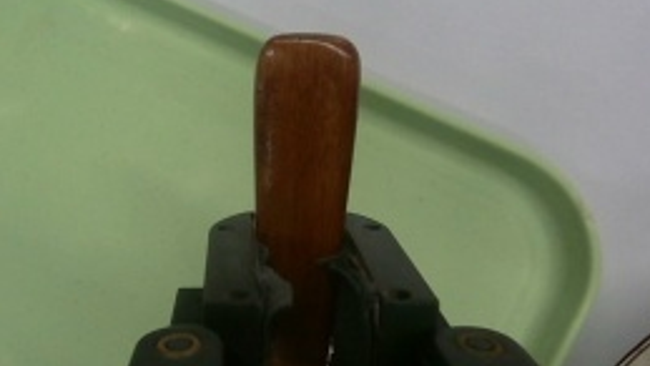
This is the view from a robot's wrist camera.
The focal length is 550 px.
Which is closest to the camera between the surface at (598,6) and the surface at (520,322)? The surface at (520,322)
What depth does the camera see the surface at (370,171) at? 184 mm
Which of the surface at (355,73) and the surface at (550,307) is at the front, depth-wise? The surface at (355,73)
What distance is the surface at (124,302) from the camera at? 177 mm
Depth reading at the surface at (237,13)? 203 mm
